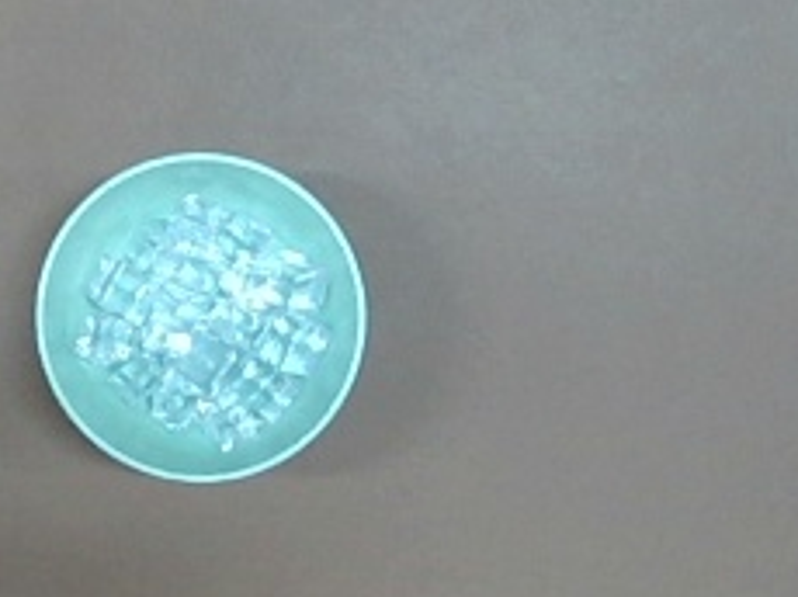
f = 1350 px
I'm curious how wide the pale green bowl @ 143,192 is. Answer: About 136 mm across.
